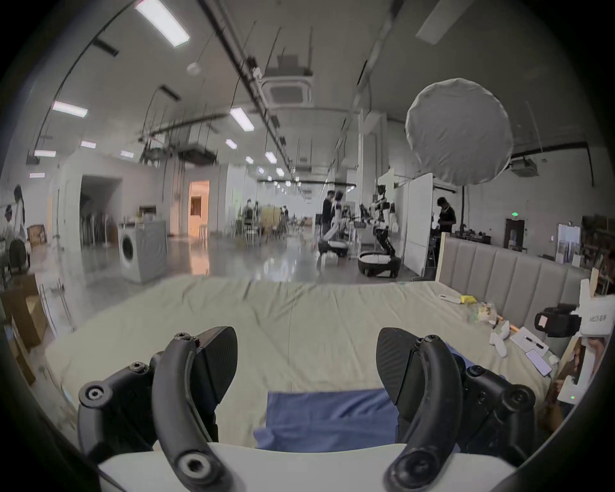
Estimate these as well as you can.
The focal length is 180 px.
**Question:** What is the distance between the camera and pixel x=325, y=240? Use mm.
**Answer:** 4304 millimetres.

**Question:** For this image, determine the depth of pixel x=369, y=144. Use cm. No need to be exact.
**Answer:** 557 centimetres.

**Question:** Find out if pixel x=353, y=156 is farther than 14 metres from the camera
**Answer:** Nope.

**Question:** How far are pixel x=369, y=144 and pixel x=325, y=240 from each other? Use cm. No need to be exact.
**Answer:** 409 centimetres.

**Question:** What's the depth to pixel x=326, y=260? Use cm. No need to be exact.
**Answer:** 360 centimetres.

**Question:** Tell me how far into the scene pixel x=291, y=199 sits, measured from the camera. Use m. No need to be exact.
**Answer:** 7.37 metres.

